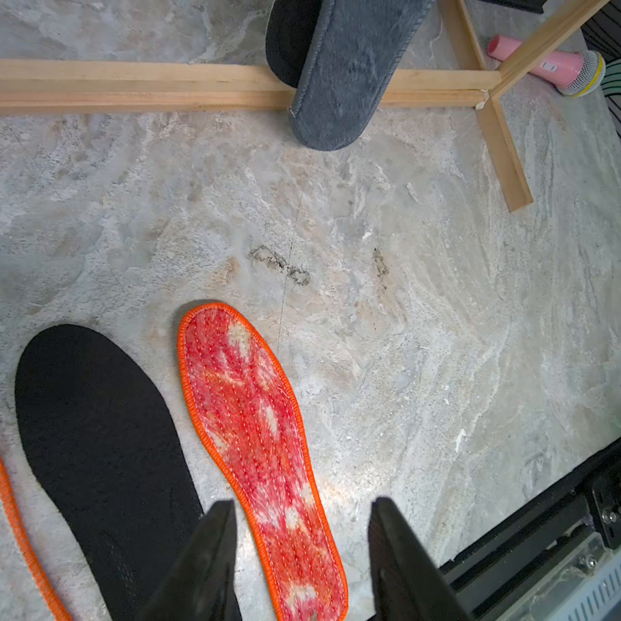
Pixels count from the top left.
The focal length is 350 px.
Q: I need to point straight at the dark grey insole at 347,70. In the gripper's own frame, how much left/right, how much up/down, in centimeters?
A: 3.3 cm right; 12.2 cm up.
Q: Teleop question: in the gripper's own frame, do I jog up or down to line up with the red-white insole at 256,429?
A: Down.
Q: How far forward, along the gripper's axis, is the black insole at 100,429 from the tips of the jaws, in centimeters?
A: 10.6 cm.
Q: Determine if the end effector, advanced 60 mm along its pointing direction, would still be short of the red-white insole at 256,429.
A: Yes.
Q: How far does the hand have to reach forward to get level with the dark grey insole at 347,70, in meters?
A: 0.224 m.
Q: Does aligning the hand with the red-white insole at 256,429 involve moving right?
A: No.
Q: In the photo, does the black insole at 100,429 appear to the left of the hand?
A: Yes.
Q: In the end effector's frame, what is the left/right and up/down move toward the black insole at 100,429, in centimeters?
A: 12.8 cm left; 7.3 cm down.
